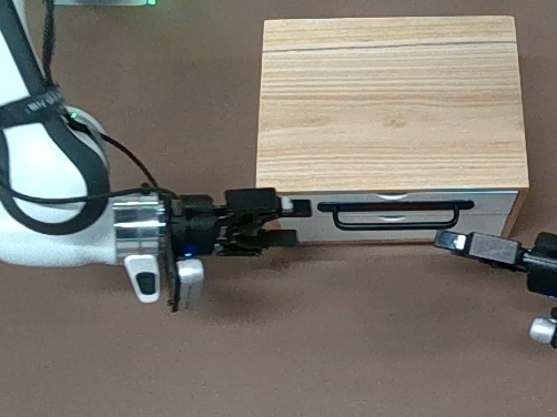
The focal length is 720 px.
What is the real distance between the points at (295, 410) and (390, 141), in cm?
40.8
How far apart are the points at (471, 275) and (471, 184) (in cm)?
22.0
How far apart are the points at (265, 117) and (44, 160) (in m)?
0.337
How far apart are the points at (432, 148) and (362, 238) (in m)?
0.229
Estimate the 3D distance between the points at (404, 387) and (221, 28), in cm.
68.8
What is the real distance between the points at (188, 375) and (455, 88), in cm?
55.9
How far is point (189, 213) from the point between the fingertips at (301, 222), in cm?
14.6
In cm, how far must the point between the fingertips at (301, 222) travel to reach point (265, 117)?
15.2
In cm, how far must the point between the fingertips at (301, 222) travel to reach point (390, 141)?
15.6
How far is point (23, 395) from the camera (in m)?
1.045
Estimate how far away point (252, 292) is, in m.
1.098
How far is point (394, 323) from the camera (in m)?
1.080
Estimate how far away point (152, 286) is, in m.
0.850
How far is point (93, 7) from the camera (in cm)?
126.7
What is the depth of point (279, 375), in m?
1.059
